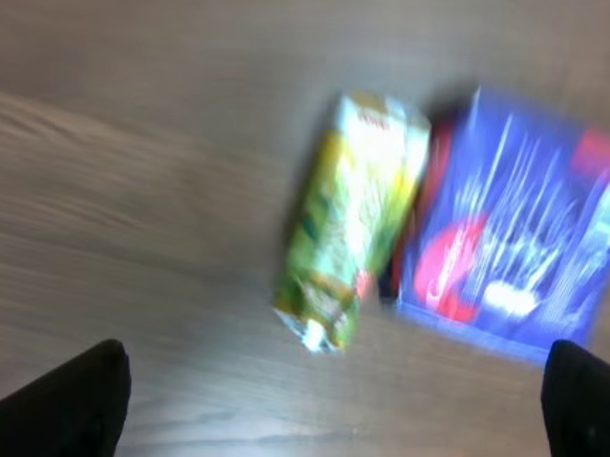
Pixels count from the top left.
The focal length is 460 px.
Q1. Which direction word would guide someone correctly about where the yellow-green packet seen at x=372, y=160 is relative to the purple packet seen at x=513, y=251, right or left? Format: JSON
A1. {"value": "left"}

Q2. Should I tell a person facing the camera to turn to their right from the purple packet seen at x=513, y=251 to find the yellow-green packet seen at x=372, y=160? Format: JSON
A2. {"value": "yes"}

